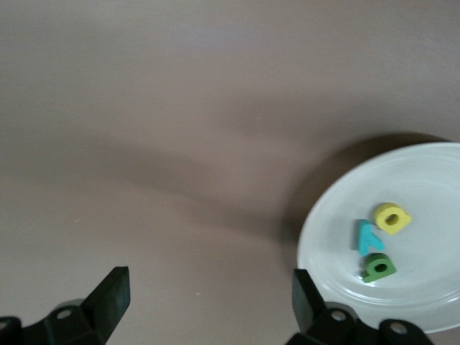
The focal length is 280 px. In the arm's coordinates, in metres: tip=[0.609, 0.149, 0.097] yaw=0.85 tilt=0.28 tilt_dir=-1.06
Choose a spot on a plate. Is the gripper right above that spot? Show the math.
Plate: at (415, 177)
Spot straight below the gripper: (229, 197)
Gap right in the picture ≈ 0.156 m
Gap up in the picture ≈ 0.027 m
Picture right, in the arm's axes = (cos(yaw), sin(yaw)) = (cos(0.85), sin(0.85)) = (0.660, 0.751)
Picture up, in the arm's axes = (-sin(yaw), cos(yaw)) = (-0.751, 0.660)
Move = gap right · picture right + gap up · picture up = 0.156 · (0.660, 0.751) + 0.027 · (-0.751, 0.660) = (0.083, 0.135) m
Target = tip + move = (0.609, 0.149) + (0.083, 0.135) = (0.692, 0.284) m
Distance to move = √(0.083² + 0.135²) = 0.158 m
Lined up (within 0.02 m)? 0.158 ≥ 0.02, so no
